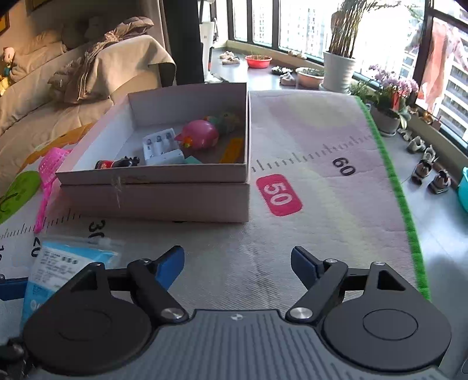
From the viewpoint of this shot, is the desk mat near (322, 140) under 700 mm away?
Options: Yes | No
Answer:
Yes
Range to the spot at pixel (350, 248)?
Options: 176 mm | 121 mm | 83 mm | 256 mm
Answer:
176 mm
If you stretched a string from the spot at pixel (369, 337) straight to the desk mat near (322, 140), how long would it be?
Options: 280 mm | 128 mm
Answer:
280 mm
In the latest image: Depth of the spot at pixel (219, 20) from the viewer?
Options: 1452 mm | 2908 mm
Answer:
2908 mm
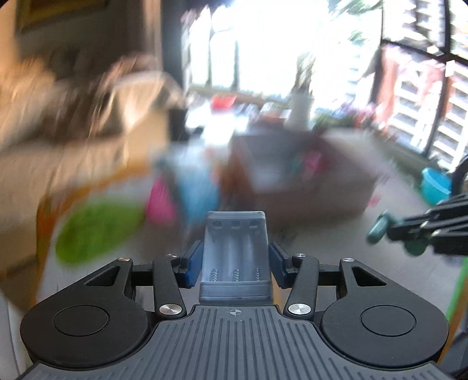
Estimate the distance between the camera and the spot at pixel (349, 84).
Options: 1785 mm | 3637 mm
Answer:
1785 mm
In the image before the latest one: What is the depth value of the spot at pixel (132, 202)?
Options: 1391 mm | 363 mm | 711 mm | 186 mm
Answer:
186 mm
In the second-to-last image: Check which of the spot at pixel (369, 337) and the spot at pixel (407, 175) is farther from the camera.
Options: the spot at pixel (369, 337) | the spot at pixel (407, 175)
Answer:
the spot at pixel (407, 175)
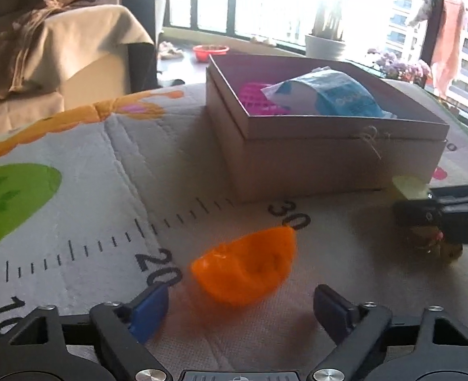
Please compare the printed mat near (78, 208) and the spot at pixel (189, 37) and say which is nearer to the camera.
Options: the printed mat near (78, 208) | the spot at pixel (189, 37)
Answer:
the printed mat near (78, 208)
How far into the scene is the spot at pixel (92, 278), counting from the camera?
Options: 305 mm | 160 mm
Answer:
160 mm
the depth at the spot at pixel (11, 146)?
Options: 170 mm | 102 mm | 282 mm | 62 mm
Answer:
282 mm
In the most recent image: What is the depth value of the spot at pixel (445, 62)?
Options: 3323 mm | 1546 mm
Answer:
1546 mm
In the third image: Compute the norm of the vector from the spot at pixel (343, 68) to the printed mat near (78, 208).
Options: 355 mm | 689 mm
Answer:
355 mm
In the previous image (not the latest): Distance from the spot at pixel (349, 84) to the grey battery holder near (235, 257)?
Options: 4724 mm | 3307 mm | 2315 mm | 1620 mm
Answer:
2315 mm
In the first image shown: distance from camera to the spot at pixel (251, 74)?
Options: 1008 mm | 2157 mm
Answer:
2157 mm
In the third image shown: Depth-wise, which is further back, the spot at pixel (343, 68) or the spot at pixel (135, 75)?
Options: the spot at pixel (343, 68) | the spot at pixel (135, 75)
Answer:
the spot at pixel (135, 75)
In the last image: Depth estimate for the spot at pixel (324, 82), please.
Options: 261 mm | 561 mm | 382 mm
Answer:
261 mm
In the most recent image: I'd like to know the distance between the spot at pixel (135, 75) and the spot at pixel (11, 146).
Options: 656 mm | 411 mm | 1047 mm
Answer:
656 mm
